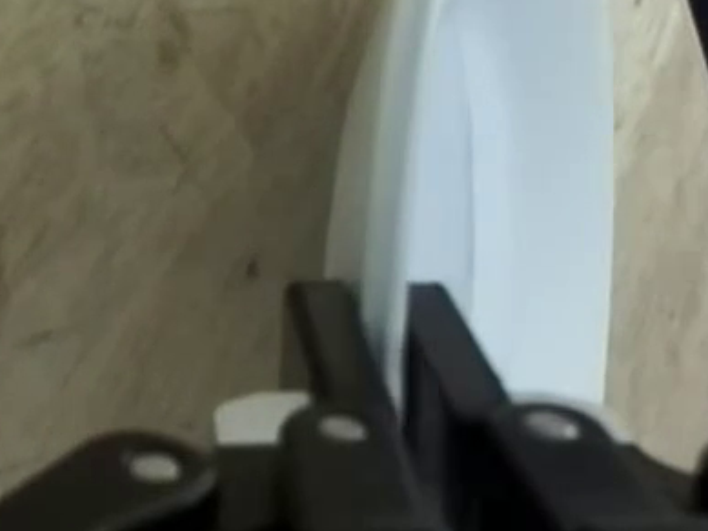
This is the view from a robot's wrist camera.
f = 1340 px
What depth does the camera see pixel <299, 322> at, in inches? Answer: I'd estimate 6.2 inches.
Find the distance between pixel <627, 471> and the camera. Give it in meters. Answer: Its depth is about 0.126 meters.
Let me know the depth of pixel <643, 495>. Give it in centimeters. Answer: Somewhere near 11.9 centimeters.
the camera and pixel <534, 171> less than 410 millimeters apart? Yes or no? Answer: yes
